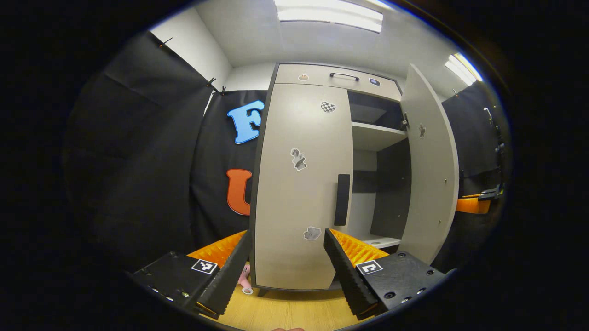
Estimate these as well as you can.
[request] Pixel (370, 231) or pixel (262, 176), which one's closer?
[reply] Pixel (262, 176).
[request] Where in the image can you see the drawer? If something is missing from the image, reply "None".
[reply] (338, 78)
